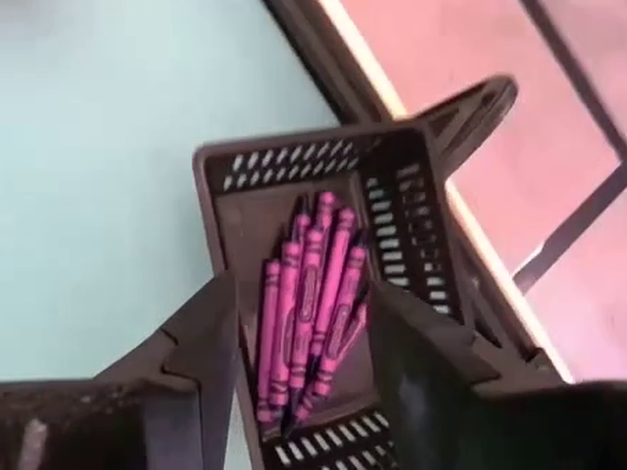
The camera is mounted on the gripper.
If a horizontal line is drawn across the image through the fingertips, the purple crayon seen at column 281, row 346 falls below it.
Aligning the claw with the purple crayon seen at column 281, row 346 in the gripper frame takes 0.3 centimeters left and 8.0 centimeters down.
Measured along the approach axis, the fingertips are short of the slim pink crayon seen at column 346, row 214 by 13.1 centimeters.
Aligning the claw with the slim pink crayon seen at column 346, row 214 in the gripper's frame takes 3.3 centimeters right and 2.5 centimeters down.
